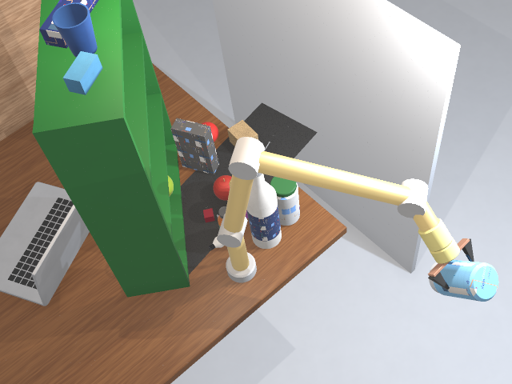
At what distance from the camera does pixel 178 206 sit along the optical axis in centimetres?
182.4

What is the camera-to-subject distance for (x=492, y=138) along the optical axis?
2.709 metres

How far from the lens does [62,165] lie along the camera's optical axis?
4.096ft

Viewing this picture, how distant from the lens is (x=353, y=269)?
2445mm

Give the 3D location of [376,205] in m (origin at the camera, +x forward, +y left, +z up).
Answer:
(2.295, -0.404, -0.044)

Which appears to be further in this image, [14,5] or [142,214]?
[14,5]

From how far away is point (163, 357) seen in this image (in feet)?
5.262

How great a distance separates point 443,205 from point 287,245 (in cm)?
103.0

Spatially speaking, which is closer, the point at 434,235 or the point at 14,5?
the point at 434,235

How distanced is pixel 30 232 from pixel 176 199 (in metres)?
0.397

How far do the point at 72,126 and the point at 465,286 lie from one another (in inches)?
33.15

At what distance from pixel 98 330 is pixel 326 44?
0.985 meters

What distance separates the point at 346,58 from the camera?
74.22 inches

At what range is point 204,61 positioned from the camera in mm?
3103

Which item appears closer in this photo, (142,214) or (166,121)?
(142,214)

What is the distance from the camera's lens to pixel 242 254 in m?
1.614

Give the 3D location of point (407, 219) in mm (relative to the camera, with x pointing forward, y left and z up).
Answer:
(2186, -484, -88)

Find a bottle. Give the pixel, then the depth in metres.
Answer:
(264, 214), 1.604 metres

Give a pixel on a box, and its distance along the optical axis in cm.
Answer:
(195, 146), 179.9 cm
